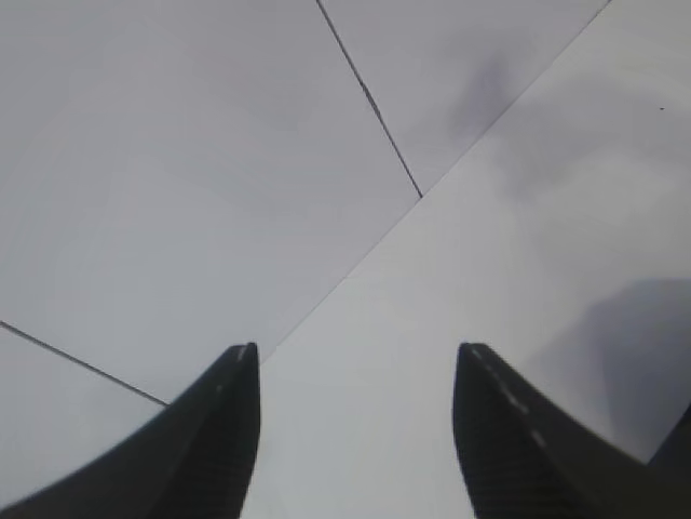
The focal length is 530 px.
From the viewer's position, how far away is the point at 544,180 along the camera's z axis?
64.1 cm

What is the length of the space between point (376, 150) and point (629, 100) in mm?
321

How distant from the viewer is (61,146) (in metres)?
0.42

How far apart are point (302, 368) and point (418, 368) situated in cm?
14.7

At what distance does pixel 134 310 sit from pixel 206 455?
48.1 centimetres

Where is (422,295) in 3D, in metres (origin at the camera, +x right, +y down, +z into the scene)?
(0.090, 0.063, 0.622)

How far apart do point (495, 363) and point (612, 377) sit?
1.457 ft

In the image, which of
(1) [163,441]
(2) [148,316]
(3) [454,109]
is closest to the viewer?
(1) [163,441]

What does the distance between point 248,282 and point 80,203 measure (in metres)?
0.20

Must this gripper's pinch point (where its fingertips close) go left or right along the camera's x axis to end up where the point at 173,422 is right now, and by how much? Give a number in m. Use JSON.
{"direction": "left", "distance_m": 0.029}

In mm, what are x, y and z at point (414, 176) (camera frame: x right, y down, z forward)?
(87, -83, 678)

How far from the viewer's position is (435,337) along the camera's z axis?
584 millimetres

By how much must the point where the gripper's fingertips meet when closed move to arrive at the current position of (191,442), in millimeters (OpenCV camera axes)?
(-25, -3, -43)

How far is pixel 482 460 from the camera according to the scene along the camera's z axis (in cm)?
9.8

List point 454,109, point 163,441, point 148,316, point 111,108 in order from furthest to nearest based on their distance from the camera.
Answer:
1. point 454,109
2. point 148,316
3. point 111,108
4. point 163,441

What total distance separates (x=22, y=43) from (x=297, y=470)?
459mm

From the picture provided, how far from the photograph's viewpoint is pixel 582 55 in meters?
0.73

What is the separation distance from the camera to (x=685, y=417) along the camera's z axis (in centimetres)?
43.4

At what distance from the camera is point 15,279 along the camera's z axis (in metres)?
0.45

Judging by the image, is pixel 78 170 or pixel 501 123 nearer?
pixel 78 170

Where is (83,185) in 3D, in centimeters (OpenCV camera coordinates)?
(-21.6, -4.7, 44.1)

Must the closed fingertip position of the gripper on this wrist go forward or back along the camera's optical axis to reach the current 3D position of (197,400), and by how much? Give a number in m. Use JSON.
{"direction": "back", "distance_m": 0.030}

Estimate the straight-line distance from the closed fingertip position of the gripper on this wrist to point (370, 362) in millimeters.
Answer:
493

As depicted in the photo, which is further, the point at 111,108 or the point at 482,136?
the point at 482,136

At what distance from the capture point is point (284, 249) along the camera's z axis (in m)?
0.60

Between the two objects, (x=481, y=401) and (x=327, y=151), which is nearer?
(x=481, y=401)

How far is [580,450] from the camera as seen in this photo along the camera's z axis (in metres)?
0.08
